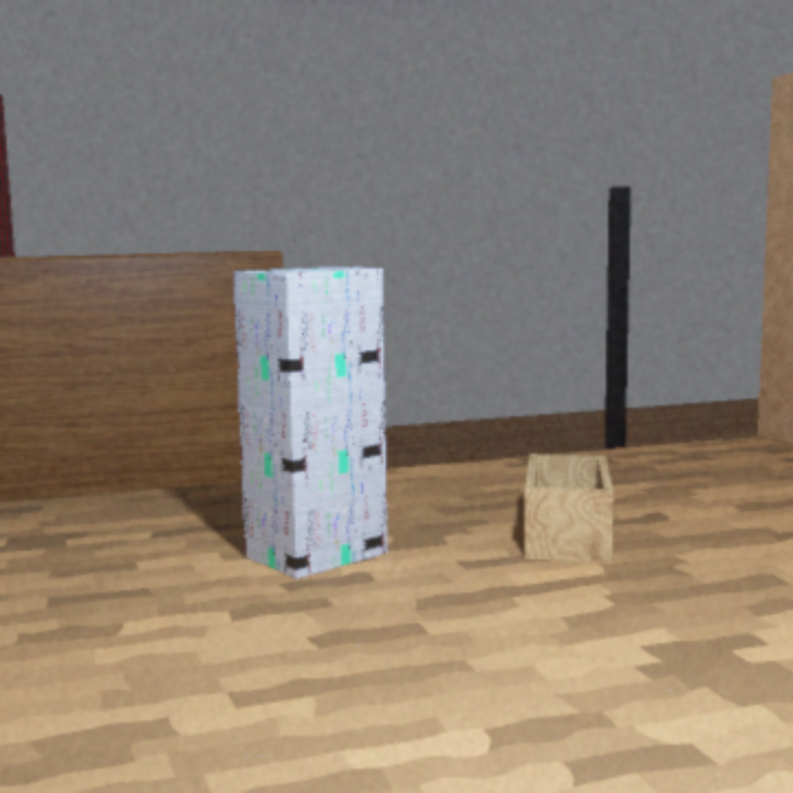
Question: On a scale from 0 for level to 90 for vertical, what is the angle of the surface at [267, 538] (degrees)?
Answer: 90

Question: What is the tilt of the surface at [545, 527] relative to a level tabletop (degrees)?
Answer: 90

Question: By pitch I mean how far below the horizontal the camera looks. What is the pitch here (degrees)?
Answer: 9

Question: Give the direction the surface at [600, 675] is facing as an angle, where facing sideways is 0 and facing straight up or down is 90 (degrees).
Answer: 90

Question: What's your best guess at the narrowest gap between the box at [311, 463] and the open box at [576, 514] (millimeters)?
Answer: 116

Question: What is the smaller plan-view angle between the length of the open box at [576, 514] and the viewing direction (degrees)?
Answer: 9

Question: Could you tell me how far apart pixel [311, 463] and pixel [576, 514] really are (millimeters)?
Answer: 219

